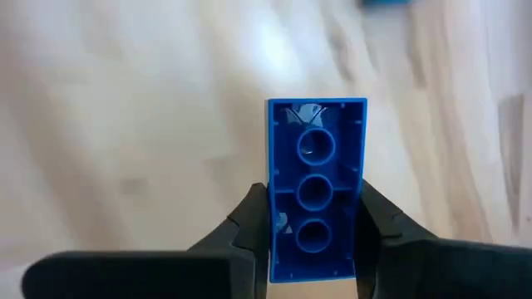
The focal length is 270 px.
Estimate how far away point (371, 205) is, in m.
0.08
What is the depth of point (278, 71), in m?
0.17
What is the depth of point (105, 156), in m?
0.18
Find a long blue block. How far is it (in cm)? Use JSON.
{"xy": [317, 125], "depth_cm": 8.9}
